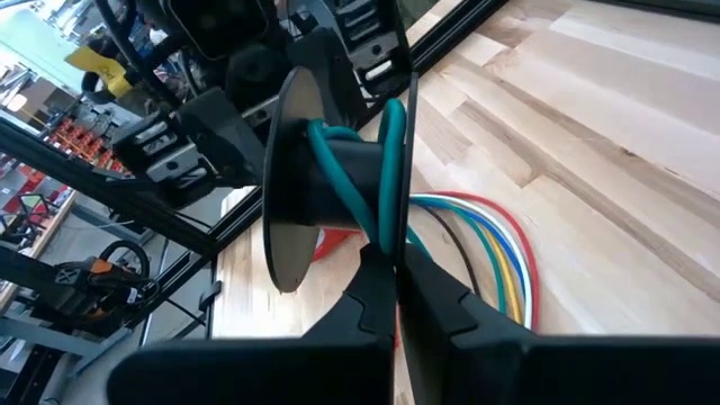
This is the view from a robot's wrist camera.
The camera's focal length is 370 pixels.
**Question:** what is distance between the spot at pixel (109,62) and the spot at pixel (640,213)
Give it in metres. Answer in JSON.
**Answer:** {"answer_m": 0.385}

**Question:** Let me know whether the spot at pixel (162,160) is farther from the camera than 0.1 metres. Answer in JSON.
**Answer:** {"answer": true}

**Question:** For the spot at pixel (640,213) and the spot at pixel (80,255), which is farther from the camera? Answer in JSON.
**Answer:** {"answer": "spot at pixel (80,255)"}

**Question:** depth from camera for the spot at pixel (291,261)
Give it in metres. Answer in JSON.
**Answer:** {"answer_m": 0.112}

**Question:** Tell me how far into the scene the spot at pixel (440,68) sits, measured from the camera. Give it in metres. Answer in JSON.
**Answer:** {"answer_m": 0.603}

**Question:** what is distance of the spot at pixel (109,62) to the camera
Give it in metres. Answer in JSON.
**Answer:** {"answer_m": 0.196}

**Question:** what is distance between the spot at pixel (80,255) and the spot at pixel (162,160)
Give it in metres. Answer in JSON.
**Answer:** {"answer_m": 3.642}

